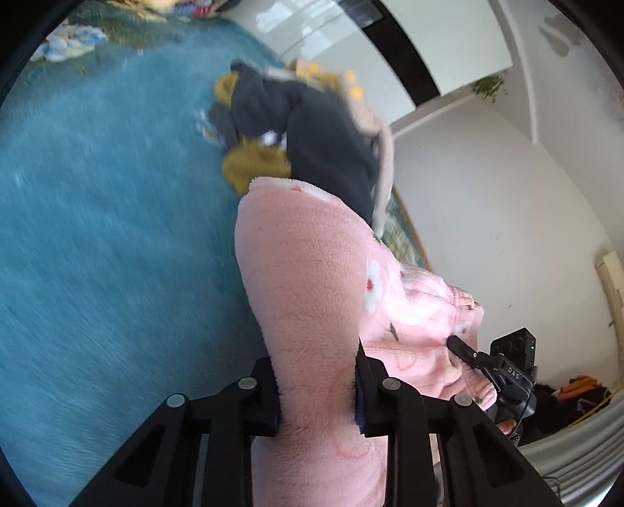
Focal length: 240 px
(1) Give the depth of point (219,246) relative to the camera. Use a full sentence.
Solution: In this image, the depth of point (219,246) is roughly 23.5cm.
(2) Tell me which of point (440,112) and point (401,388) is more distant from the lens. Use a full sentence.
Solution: Between point (440,112) and point (401,388), the object deeper in the scene is point (440,112).
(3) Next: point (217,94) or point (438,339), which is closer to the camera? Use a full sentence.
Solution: Between point (217,94) and point (438,339), the one that comes first in depth is point (438,339).
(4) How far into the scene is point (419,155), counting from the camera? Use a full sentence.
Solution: The distance from the camera to point (419,155) is 256.6cm.
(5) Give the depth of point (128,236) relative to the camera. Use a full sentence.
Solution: The depth of point (128,236) is 15.6cm.
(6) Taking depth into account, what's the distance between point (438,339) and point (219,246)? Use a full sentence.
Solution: Going straight from point (438,339) to point (219,246) covers 26.4cm.
